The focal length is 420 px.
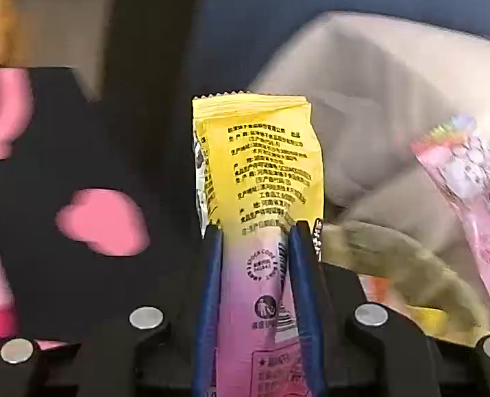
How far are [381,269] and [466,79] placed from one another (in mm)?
224

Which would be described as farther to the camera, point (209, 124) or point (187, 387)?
point (209, 124)

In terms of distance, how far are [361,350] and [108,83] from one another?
0.87m

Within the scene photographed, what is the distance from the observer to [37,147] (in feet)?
1.23

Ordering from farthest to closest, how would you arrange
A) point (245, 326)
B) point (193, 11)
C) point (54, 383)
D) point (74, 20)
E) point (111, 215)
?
point (74, 20) > point (193, 11) > point (111, 215) > point (245, 326) > point (54, 383)

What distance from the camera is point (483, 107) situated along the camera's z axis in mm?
367

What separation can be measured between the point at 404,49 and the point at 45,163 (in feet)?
1.29

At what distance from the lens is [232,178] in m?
0.12

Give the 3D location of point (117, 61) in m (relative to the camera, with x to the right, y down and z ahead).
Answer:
(-0.249, -0.261, 0.763)

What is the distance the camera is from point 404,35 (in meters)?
0.45

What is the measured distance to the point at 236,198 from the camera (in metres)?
0.12

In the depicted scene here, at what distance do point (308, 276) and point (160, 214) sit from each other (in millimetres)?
291

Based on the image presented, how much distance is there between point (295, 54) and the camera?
508 mm

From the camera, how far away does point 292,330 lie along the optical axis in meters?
0.11

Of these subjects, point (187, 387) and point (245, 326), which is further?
point (245, 326)

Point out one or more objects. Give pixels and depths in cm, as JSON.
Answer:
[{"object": "yellow-and-pink snack wrapper", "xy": [258, 194], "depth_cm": 12.3}, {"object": "trash bag", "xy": [415, 282], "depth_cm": 41.4}, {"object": "pink candy wrapper", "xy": [484, 221], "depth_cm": 18.9}]

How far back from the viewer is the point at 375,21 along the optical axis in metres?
0.47

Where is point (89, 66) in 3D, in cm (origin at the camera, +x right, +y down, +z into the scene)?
(-62.0, -50.4, 151.8)
